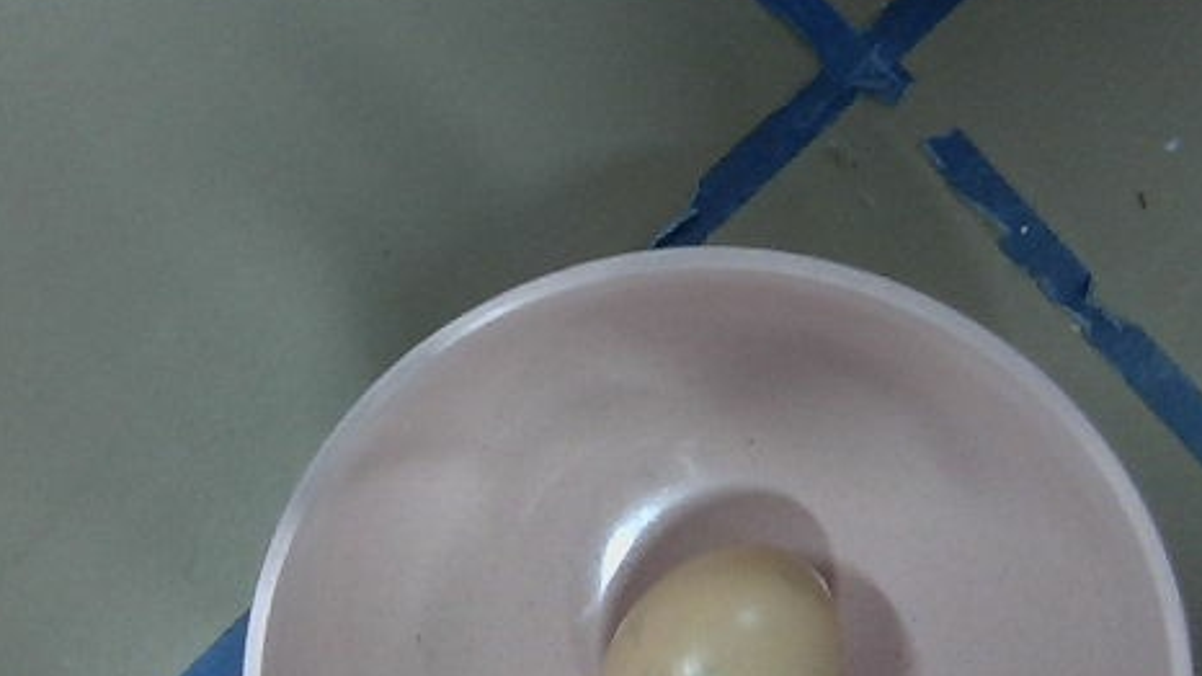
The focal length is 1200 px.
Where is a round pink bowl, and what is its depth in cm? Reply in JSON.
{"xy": [635, 411], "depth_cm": 24.1}
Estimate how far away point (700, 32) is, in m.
0.244
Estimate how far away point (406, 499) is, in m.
0.220
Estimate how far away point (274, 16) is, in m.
0.248
